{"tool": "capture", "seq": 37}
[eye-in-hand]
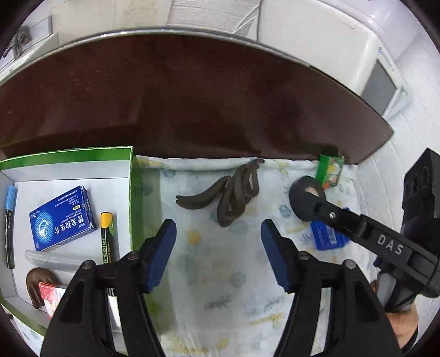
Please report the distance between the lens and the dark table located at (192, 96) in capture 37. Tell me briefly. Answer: Roughly 12 cm from the viewpoint.
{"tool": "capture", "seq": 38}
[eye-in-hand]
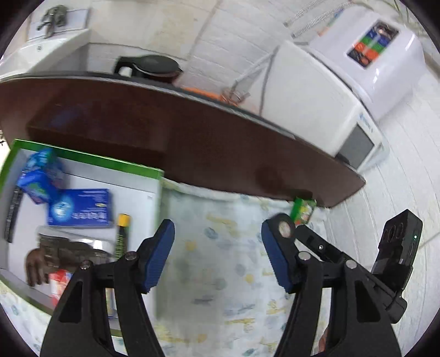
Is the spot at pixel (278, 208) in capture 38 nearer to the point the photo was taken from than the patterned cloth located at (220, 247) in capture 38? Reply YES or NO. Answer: NO
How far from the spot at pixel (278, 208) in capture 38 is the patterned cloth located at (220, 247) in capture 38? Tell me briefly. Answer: Somewhere around 16 cm.
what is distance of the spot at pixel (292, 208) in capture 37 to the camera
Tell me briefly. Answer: Estimated at 22 cm.
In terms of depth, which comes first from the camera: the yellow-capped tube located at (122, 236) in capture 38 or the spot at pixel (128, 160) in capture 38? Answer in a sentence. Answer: The closer one is the yellow-capped tube located at (122, 236) in capture 38.
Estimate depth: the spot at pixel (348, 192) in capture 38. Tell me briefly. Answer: 36 cm from the camera.
